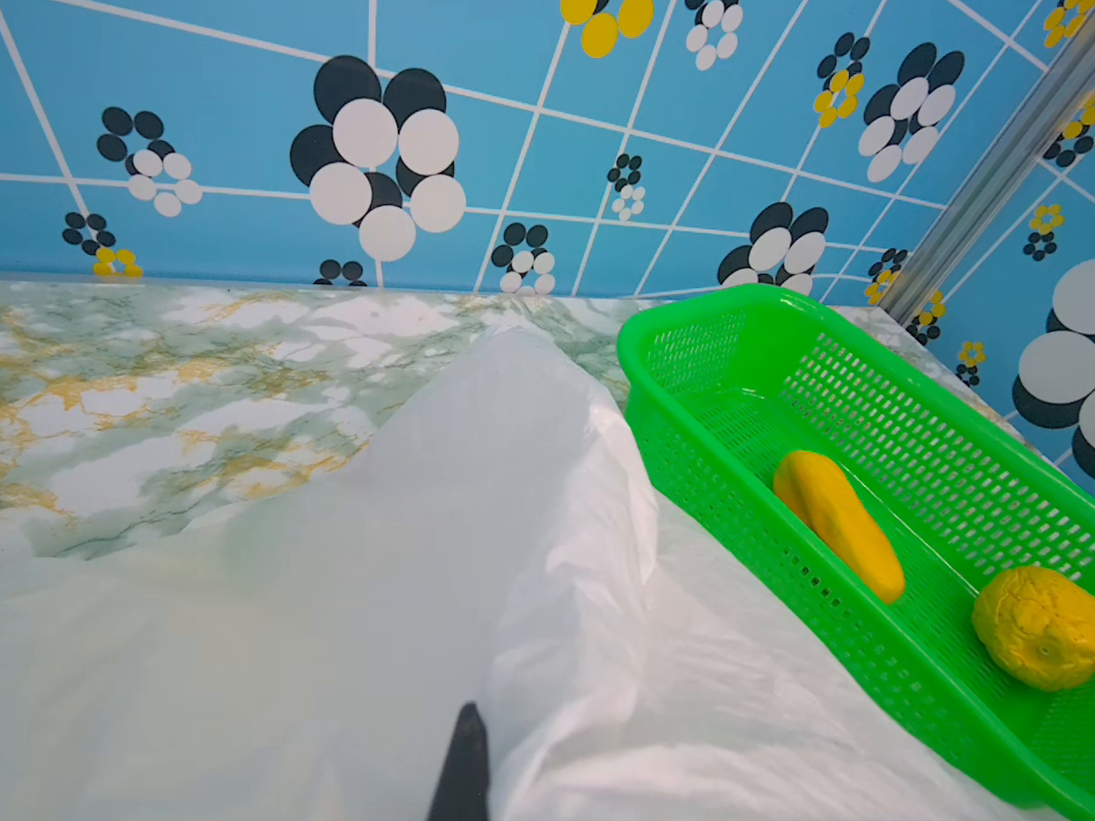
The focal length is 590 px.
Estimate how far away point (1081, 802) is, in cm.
25.8
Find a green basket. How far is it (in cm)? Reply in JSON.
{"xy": [758, 375], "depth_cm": 57.4}
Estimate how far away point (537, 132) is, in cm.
55.3
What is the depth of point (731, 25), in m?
0.54
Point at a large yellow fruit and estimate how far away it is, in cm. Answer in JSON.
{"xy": [1040, 621], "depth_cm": 39.2}
